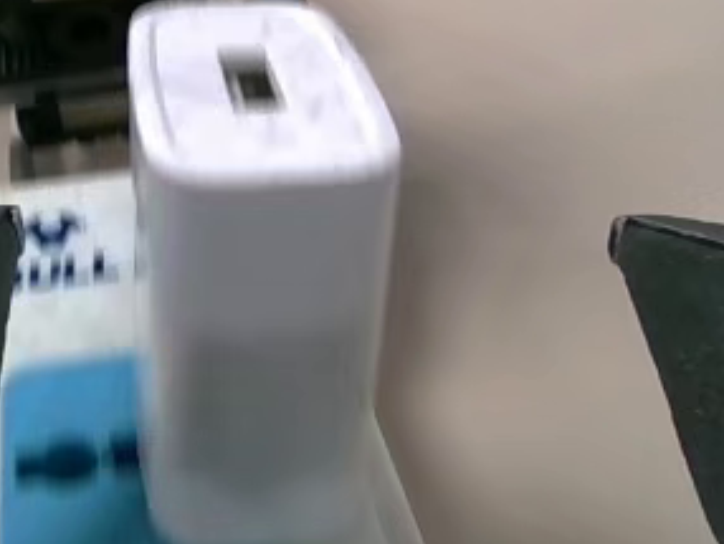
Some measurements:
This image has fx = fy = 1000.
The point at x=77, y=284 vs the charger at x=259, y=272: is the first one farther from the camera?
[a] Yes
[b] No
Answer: [a]
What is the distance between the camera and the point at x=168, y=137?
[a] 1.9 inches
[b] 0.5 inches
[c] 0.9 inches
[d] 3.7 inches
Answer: [d]
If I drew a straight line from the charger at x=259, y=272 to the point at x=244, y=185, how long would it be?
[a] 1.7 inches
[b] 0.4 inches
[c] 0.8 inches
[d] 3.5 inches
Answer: [b]
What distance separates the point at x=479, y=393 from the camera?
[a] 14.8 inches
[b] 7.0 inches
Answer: [b]
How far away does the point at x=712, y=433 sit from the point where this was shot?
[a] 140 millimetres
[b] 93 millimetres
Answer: [b]
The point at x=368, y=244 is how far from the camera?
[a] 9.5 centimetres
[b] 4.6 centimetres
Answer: [a]
